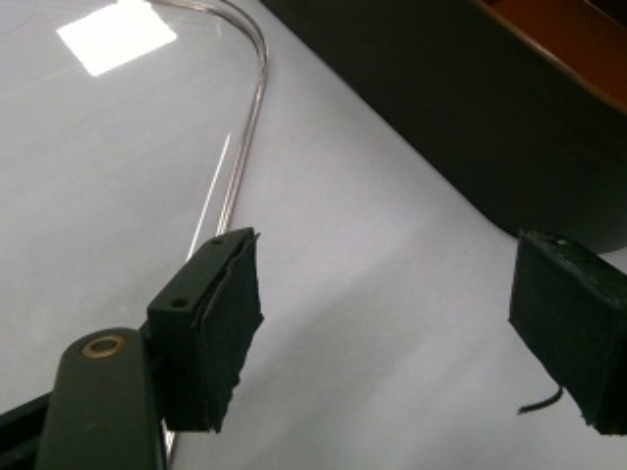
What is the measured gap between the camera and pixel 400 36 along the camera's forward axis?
0.13 m

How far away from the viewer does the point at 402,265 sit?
13.9cm

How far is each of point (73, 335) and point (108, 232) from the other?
0.112ft

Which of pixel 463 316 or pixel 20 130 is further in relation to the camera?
pixel 20 130

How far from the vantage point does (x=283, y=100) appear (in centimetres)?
16.8

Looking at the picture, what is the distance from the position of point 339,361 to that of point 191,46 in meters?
0.14

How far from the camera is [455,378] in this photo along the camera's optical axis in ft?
0.41

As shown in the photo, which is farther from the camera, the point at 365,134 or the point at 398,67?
the point at 365,134

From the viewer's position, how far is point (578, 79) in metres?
0.09

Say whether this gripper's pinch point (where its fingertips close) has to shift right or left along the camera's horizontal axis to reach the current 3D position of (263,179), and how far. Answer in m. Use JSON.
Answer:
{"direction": "left", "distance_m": 0.037}

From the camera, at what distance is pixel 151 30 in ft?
0.60

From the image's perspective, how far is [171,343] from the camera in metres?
0.07

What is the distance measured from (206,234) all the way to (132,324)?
35 mm

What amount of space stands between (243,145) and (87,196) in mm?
56

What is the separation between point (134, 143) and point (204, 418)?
4.73 inches

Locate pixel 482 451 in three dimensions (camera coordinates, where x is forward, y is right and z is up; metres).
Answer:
(0.116, 0.048, -0.061)

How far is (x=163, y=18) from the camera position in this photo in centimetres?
18.7

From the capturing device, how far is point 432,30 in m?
0.12

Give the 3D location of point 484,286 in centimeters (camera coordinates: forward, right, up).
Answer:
(13.6, 5.7, -1.7)

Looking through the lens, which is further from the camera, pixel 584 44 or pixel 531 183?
pixel 584 44

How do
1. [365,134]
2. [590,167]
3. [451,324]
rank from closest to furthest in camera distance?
[590,167] → [451,324] → [365,134]

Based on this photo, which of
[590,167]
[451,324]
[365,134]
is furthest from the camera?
[365,134]

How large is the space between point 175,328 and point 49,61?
161 millimetres

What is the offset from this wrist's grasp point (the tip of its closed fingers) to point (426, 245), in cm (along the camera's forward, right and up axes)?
(3.0, 1.9, 0.4)

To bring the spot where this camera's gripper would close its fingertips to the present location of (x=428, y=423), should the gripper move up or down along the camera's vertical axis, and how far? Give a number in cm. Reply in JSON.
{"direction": "down", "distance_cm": 4.7}

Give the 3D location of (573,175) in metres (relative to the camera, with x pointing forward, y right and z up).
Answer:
(0.108, 0.070, 0.016)

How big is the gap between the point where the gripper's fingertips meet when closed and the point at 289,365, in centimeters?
4.3
